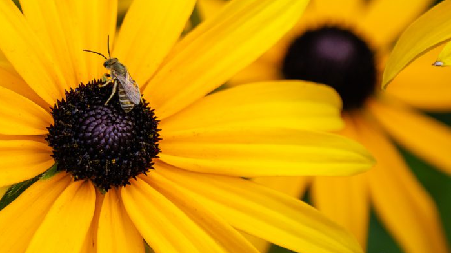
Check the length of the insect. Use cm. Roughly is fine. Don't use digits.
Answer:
One centimetre
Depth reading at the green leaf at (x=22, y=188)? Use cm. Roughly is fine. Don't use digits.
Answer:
Seventeen centimetres
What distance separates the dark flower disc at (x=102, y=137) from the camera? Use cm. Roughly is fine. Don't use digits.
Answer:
Seventeen centimetres
